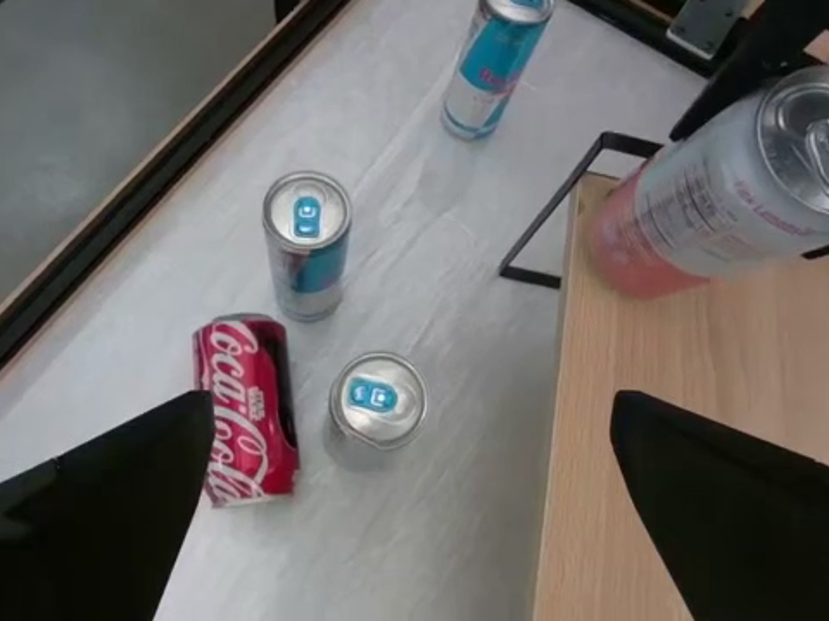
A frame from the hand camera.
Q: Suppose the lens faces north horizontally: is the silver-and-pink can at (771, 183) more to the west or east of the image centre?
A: east
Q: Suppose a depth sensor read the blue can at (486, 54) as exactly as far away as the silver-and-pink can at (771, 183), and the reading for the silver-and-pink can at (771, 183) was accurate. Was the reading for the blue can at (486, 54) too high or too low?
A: too low
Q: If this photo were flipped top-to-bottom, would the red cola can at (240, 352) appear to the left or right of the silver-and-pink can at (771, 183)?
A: left
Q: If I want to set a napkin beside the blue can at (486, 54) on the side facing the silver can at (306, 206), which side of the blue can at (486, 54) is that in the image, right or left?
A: left
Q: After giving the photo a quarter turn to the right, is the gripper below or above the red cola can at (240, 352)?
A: below
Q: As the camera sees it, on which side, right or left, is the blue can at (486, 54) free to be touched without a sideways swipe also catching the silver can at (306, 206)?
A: right
